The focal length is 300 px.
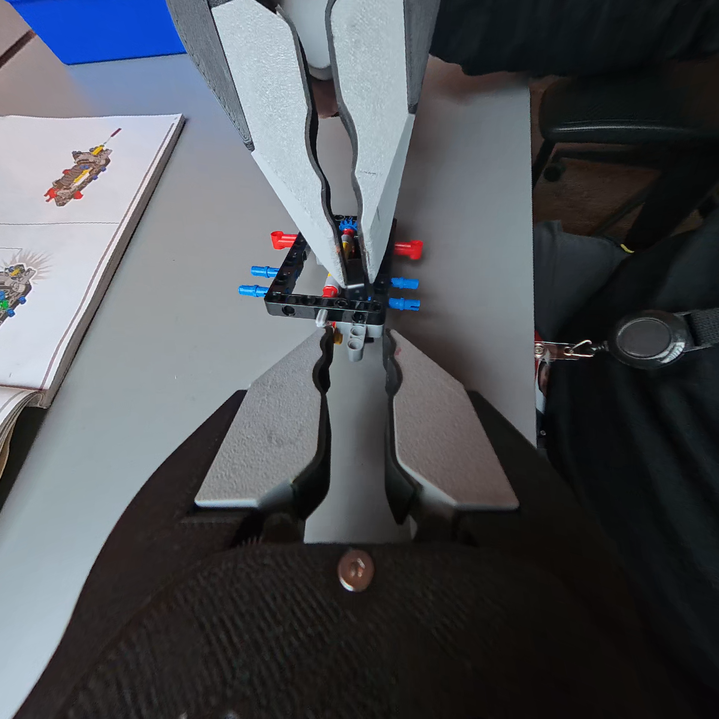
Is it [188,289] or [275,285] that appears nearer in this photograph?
[275,285]

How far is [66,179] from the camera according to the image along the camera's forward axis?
25.4cm

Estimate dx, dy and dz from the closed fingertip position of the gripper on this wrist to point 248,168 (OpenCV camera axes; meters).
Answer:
(-0.090, -0.141, 0.094)

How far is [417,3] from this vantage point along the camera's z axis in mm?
99

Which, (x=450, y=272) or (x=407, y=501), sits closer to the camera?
(x=407, y=501)

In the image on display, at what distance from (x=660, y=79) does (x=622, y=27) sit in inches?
2.83

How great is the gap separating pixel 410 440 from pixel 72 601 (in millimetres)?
184

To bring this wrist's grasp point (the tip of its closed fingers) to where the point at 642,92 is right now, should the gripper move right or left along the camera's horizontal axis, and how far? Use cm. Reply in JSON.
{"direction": "right", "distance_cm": 23.8}

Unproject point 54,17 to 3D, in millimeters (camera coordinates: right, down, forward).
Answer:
(-302, -339, 299)

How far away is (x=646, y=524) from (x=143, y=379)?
0.299 meters

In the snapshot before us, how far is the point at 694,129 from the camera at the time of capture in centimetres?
23.9

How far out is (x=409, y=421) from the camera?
83mm

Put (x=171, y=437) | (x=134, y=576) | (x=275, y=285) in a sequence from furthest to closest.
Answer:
(x=171, y=437), (x=275, y=285), (x=134, y=576)

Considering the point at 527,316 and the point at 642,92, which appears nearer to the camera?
the point at 527,316

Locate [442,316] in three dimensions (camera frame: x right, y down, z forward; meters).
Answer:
(0.050, -0.026, 0.181)

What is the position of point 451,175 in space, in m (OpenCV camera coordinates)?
(0.068, -0.137, 0.224)

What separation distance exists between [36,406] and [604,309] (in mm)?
374

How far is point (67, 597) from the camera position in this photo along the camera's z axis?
141 millimetres

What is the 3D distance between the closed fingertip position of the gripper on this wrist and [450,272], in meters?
0.082

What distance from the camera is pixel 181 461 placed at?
0.072 m

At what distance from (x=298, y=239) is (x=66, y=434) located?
0.172m

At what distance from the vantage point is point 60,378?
185 millimetres

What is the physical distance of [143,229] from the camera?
0.756ft

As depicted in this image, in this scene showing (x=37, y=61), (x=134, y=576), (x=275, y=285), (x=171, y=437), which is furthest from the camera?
(x=37, y=61)

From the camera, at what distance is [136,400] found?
177 mm

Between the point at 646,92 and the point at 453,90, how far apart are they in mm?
159

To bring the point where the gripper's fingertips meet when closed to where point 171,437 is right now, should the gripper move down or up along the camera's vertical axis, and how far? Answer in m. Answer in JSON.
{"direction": "down", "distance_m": 0.058}
